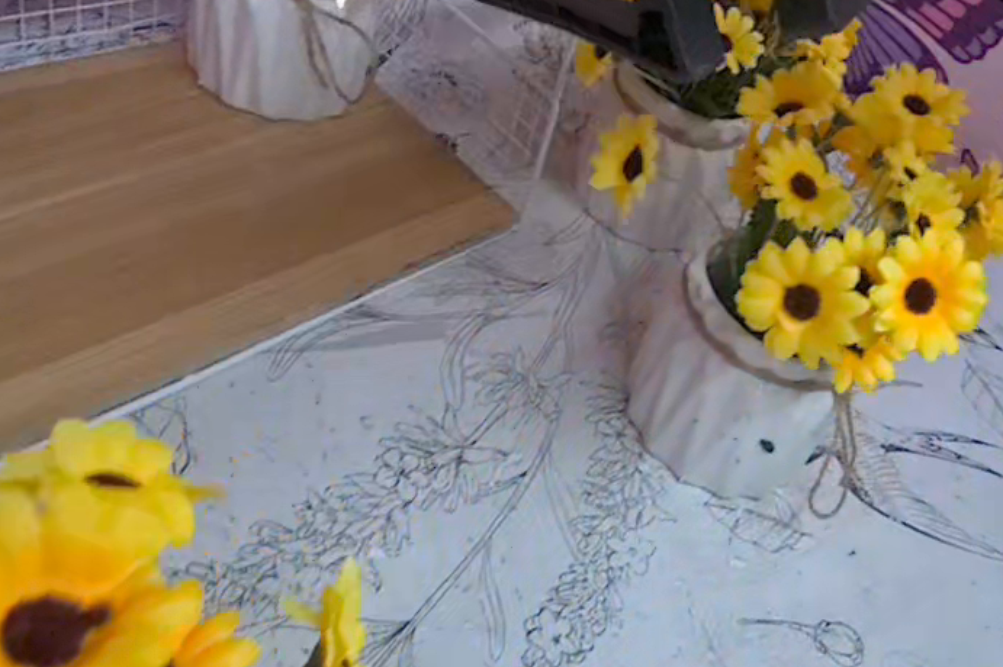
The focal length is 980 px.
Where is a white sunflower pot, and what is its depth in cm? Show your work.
Position in the image: (732, 412)
Opposite edges: (649, 323), (800, 477)
Apparent span = √((800 − 649)² + (477 − 323)²) = 216 px
Real span ≈ 9.0 cm
Depth = focal length × real span ÷ apparent span = 980 × 9.0 ÷ 216 = 40.8 cm
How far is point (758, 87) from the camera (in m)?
0.391
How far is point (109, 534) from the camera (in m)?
0.143
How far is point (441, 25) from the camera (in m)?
0.630
